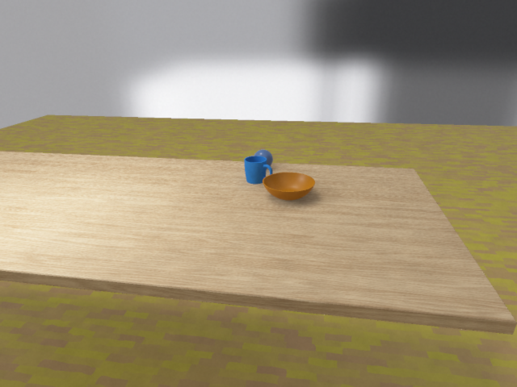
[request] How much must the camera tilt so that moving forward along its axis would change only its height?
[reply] 66°
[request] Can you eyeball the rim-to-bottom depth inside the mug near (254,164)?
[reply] 2.7 in
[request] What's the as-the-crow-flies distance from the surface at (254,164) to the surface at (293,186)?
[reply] 5.5 in
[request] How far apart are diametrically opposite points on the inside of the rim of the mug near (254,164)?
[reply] 2.6 in
